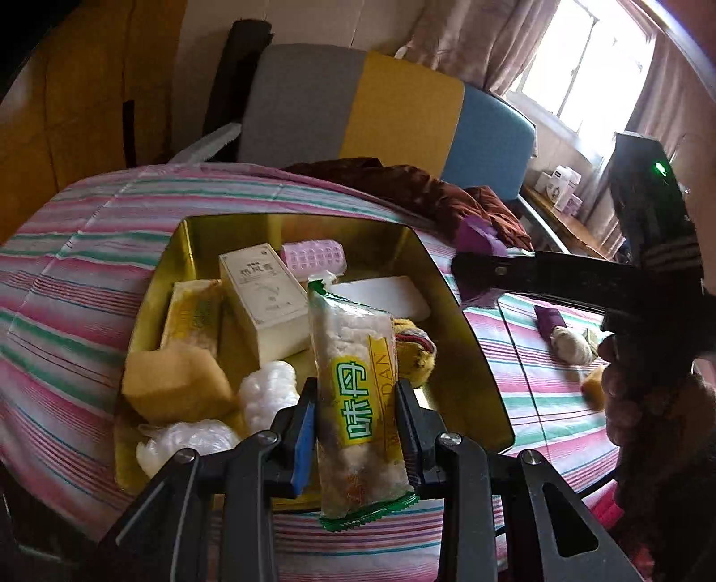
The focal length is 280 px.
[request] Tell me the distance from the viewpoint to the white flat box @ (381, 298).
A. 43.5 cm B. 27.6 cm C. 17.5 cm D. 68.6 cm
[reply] B
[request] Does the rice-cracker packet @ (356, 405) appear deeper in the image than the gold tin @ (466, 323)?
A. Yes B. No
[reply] B
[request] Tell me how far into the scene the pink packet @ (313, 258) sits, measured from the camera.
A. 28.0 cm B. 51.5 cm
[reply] A
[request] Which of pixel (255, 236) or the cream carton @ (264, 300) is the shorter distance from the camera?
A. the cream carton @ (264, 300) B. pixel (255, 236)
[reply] A
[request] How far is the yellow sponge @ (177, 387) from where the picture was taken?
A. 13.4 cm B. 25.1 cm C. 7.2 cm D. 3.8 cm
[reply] A
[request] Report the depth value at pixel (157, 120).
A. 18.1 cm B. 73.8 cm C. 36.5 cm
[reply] B
